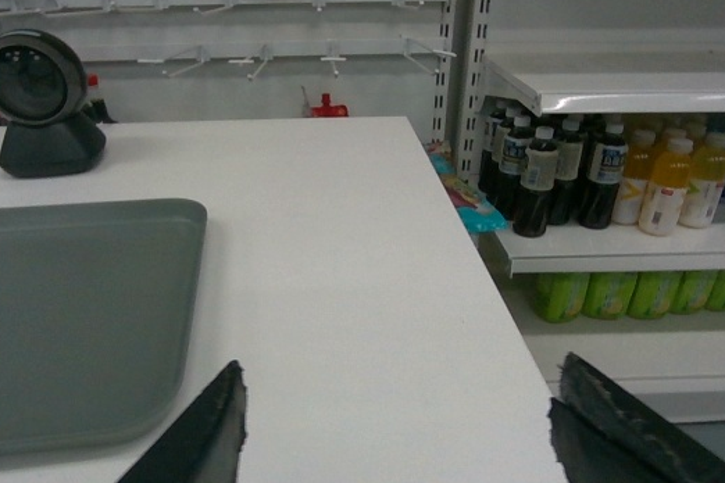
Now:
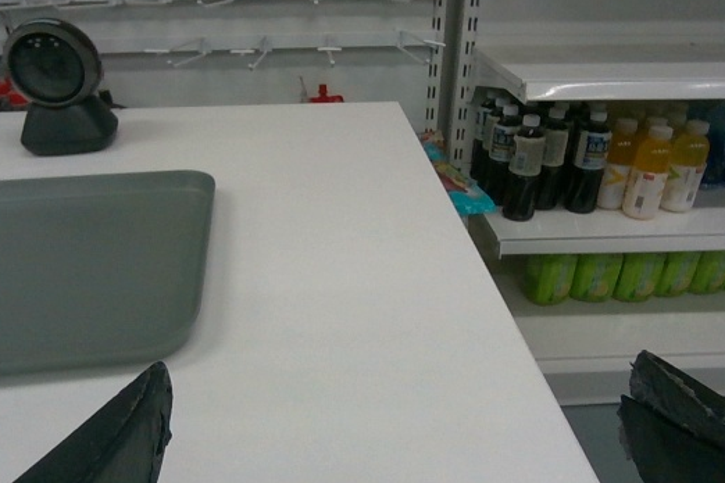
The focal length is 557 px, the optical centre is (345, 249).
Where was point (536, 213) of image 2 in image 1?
[549, 228]
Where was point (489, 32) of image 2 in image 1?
[499, 40]
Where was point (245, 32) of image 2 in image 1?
[245, 39]
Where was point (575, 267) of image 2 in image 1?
[588, 283]
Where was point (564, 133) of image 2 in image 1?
[578, 146]
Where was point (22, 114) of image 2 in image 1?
[3, 132]
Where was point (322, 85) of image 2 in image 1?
[325, 94]
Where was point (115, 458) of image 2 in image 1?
on the gripper
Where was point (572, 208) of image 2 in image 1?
[586, 224]
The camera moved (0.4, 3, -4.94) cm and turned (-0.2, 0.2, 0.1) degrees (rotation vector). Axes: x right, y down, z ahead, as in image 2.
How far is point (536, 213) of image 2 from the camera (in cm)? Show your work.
Match in image 1: (549, 228)
Lens distortion: small
Corrected for the turn = (549, 228) rotated by (0.2, -0.2, -0.1) degrees = (547, 226)
Parallax in y = 226 - 213 = 13 px
Pixels from centre = 226 - 249 = -23 px
Depth = (focal length · move down - pixels from centre · move ahead) / parallax = (557 · 3 - (-23) · (-4.94)) / 13 = (1671 - 113.62) / 13 = 1557.38 / 13 = 119.8 cm
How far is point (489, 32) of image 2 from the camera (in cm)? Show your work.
Match in image 1: (499, 40)
Lens distortion: small
Corrected for the turn = (499, 40) rotated by (0.2, -0.2, -0.1) degrees = (497, 38)
Parallax in x = 497 - 489 = 8 px, too small to triangulate
Depth ≈ 124.1 cm
